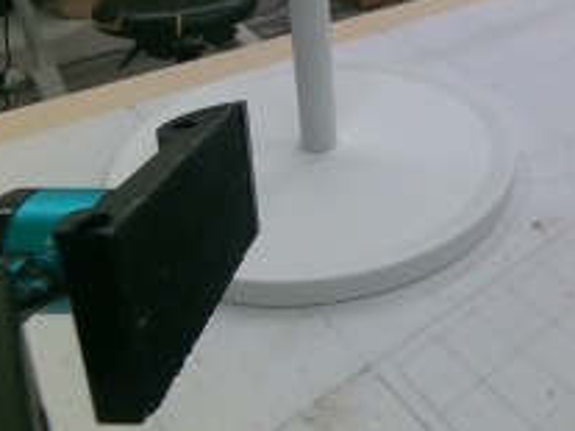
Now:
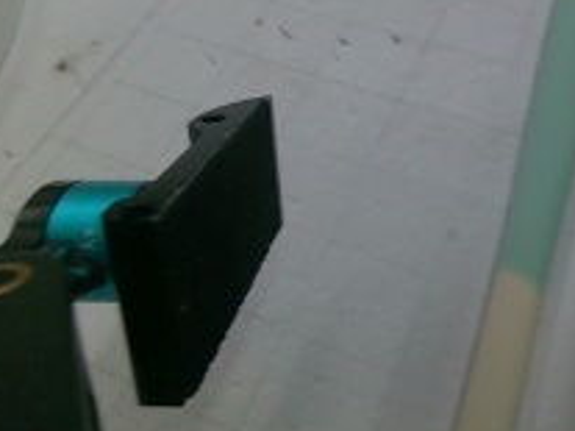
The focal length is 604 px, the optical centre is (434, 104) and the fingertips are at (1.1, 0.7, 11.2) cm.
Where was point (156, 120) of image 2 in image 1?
out of view
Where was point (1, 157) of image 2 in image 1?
[502, 260]
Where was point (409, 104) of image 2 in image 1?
out of view
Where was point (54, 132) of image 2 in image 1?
[532, 256]
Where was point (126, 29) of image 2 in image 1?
[573, 218]
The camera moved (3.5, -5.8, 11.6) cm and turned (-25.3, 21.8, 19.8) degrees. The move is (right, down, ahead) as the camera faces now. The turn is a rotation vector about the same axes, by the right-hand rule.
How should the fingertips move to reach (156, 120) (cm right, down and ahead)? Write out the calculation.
Match in image 1: out of view, so can't triangulate
Depth: about 14.8 cm
Right of the camera = (x - centre x) * depth / focal length = (156 - 434) * 14.8 / 604 = -6.8 cm
Down from the camera = (y - centre y) * depth / focal length = (120 - 104) * 14.8 / 604 = 0.4 cm
From the fingertips = (right, down, depth) - fingertips = (-6.8, 0.4, 14.8) - (1.1, 0.7, 11.2) = (-7.9, -0.3, 3.6) cm
Between the fingers? no
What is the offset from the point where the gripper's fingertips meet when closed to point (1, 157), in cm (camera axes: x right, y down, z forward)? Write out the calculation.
Match in image 1: (502, 260)
Lens distortion: small
Corrected for the turn = (502, 260) rotated by (25.3, -21.8, -19.8) degrees = (272, 0)
Disparity in x = 272 - 1 = 271 px
Pixels from centre = 272 - 434 = -162 px
Depth = (focal length * move right - pixels from centre * move ahead) / disparity = (604 * 3.5 - (-162) * 11.6) / 271 = (2114 - (-1879.2)) / 271 = 3993.2 / 271 = 14.7 cm
Right of the camera: about -10.7 cm
Down from the camera: about 1.3 cm
From the fingertips = (right, down, depth) - fingertips = (-10.7, 1.3, 14.7) - (1.1, 0.7, 11.2) = (-11.8, 0.6, 3.5) cm
Between the fingers? no
